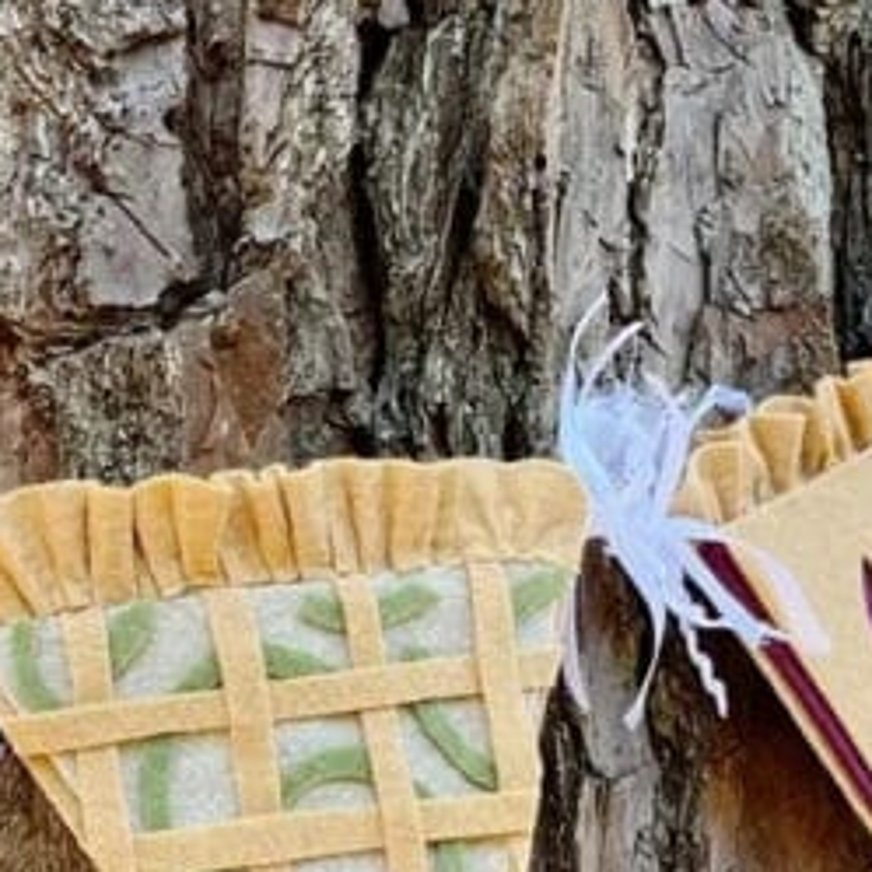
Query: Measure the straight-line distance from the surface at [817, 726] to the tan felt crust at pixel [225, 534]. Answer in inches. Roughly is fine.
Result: 5
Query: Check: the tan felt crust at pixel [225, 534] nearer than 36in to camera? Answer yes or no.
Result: yes
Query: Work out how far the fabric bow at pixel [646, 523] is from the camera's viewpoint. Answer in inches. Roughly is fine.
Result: 25
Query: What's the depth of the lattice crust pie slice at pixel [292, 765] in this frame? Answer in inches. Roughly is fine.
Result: 23
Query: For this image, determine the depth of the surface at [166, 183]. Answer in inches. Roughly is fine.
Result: 24
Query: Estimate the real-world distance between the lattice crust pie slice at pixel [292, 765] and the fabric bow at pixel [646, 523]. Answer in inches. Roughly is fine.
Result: 3
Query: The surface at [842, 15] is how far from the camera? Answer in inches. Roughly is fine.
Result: 26
